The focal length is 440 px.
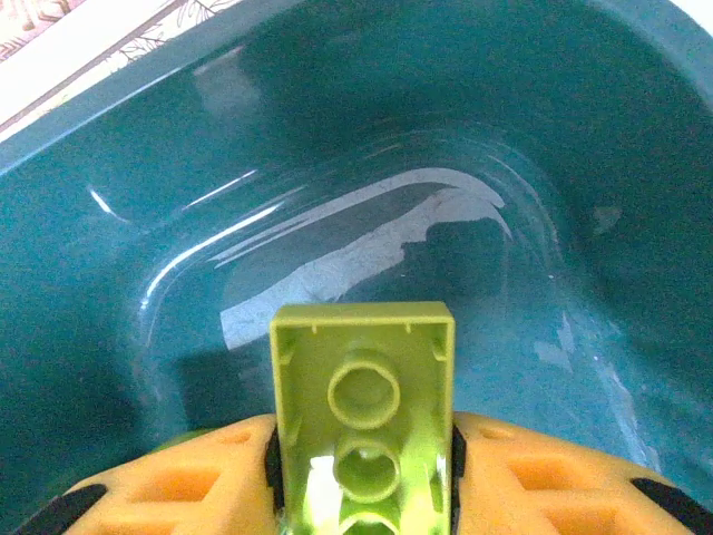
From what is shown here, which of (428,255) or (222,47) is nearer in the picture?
(222,47)

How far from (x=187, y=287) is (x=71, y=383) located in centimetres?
4.0

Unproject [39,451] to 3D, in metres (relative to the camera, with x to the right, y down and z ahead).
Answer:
(-0.078, 0.045, 0.105)

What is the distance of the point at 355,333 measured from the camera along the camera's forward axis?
0.082 metres

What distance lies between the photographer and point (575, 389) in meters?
0.117

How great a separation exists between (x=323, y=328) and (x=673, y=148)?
0.065 metres

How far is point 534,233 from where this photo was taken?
0.381ft

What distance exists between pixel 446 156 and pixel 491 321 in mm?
47

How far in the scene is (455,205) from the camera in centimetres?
12.1

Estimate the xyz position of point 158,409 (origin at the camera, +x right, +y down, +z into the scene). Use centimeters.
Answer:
(-6.2, 4.4, 13.3)

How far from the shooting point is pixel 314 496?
8.6 cm

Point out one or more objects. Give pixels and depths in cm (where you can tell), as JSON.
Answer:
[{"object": "teal tray", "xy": [335, 134]}, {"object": "lime brick", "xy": [362, 385], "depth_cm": 8.3}]

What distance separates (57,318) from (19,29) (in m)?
0.131

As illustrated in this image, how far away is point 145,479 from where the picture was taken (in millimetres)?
64

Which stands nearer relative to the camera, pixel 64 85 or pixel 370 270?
pixel 370 270

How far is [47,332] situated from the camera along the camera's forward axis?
0.106 m

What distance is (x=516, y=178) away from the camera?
0.114 m

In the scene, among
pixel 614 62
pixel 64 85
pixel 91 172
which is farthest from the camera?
pixel 64 85
